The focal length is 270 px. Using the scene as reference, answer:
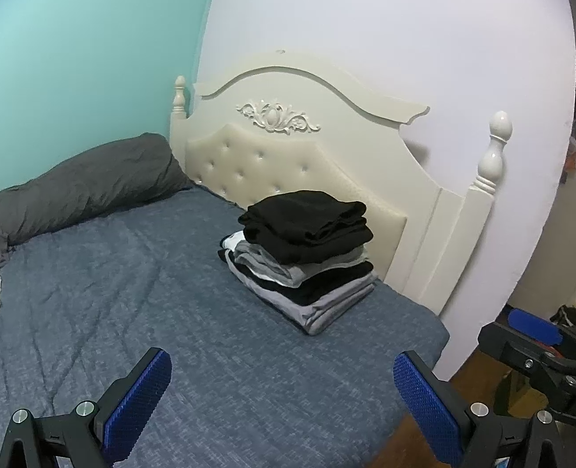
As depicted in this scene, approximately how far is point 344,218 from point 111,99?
4.015 feet

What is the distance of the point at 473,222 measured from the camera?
0.553 metres

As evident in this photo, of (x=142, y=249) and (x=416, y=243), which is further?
(x=142, y=249)

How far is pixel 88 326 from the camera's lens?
47.5 cm

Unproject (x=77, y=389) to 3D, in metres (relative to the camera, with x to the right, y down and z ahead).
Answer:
(-0.405, 0.279, 0.339)

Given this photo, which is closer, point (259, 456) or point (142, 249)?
point (259, 456)

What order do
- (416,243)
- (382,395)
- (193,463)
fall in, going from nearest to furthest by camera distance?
(193,463) → (382,395) → (416,243)

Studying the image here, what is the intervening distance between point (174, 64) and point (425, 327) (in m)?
1.572

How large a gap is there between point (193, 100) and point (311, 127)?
891 mm

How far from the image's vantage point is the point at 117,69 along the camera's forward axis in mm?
938

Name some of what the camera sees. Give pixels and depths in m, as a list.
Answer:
- cream headboard [303, 154]: 0.836 m
- grey rolled duvet [82, 188]: 0.838 m
- bed [103, 321]: 0.505 m

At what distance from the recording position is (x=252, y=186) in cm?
101.3

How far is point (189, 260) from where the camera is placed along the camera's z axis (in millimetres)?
770

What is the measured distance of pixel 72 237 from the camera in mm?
773

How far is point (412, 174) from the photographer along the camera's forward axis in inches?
25.36

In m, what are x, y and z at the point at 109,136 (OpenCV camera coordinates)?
(-0.854, -0.510, 1.068)

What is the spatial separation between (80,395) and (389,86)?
1.072 meters

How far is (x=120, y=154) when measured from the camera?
95.6 centimetres
